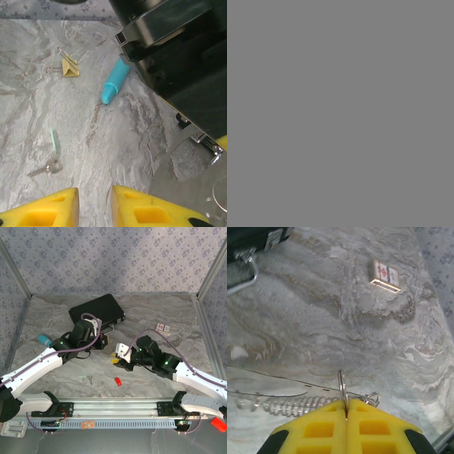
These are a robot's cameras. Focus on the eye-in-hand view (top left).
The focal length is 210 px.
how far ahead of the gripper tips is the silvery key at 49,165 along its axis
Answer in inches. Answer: 7.6 in
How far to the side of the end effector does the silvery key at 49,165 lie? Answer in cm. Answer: 6.9 cm left
